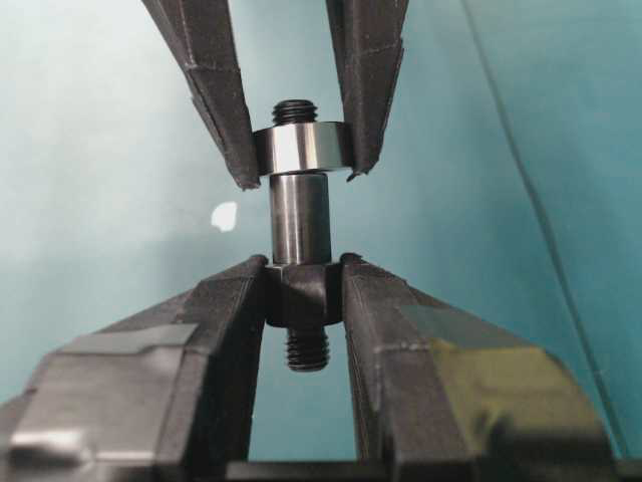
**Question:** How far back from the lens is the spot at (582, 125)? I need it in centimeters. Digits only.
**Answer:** 34.8

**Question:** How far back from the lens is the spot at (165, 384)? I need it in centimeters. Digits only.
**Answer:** 7.3

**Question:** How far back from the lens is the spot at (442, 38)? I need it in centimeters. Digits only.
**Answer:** 38.4

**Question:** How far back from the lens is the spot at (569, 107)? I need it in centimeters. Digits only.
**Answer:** 35.4

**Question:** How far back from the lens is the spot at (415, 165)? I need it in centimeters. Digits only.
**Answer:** 33.5

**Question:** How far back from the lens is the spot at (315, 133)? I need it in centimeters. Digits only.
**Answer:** 15.5

